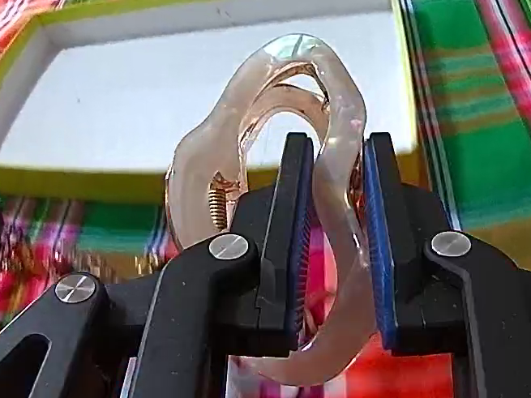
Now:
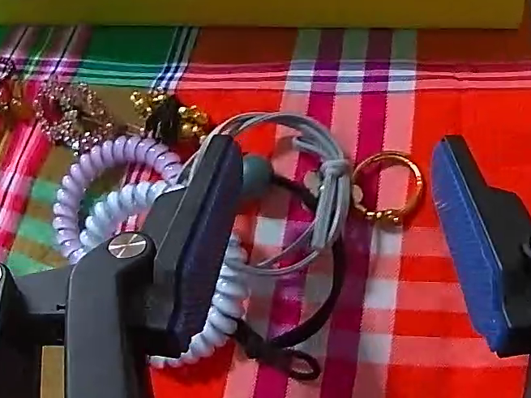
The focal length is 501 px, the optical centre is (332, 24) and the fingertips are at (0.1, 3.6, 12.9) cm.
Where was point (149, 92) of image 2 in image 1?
[146, 256]
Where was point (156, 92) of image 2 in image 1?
[151, 256]
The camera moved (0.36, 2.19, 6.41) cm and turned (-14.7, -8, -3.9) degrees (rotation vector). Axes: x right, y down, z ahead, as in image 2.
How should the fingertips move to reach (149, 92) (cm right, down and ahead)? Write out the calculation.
Match in image 1: (146, 256)
Lens distortion: too large to triangulate
Depth by eye ~ 16.9 cm
Right of the camera ~ -6.5 cm
Down from the camera ~ 2.4 cm
From the fingertips = (right, down, depth) - fingertips = (-6.5, 2.4, 16.9) - (0.1, 3.6, 12.9) = (-6.6, -1.2, 4.0) cm
Between the fingers? no
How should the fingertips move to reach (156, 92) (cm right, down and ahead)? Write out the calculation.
Match in image 1: (151, 256)
Lens distortion: too large to triangulate
Depth by eye ~ 16.6 cm
Right of the camera ~ -6.2 cm
Down from the camera ~ 2.4 cm
From the fingertips = (right, down, depth) - fingertips = (-6.2, 2.4, 16.6) - (0.1, 3.6, 12.9) = (-6.3, -1.2, 3.7) cm
Between the fingers? no
